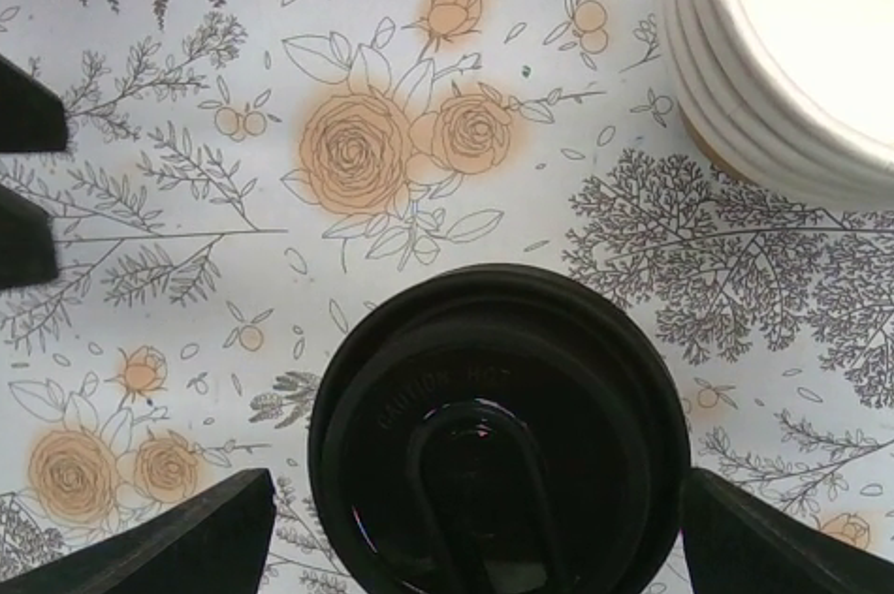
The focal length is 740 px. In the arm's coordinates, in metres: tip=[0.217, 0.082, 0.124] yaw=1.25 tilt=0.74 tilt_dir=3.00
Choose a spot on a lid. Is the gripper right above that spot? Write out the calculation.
Lid: at (499, 453)
Going straight down, the gripper lands at: (480, 476)
Gap right in the picture ≈ 0.005 m
Gap up in the picture ≈ 0.005 m
Picture right, in the arm's axes = (cos(yaw), sin(yaw)) = (cos(1.25), sin(1.25)) = (0.315, 0.949)
Picture up, in the arm's axes = (-sin(yaw), cos(yaw)) = (-0.949, 0.315)
Move = gap right × picture right + gap up × picture up = 0.005 × (0.315, 0.949) + 0.005 × (-0.949, 0.315) = (-0.003, 0.006) m
Target = tip + move = (0.217, 0.082) + (-0.003, 0.006) = (0.214, 0.088) m
Distance to move = √((-0.003)² + 0.006²) = 0.007 m
Lined up (within 0.02 m)? 0.007 < 0.02, so yes
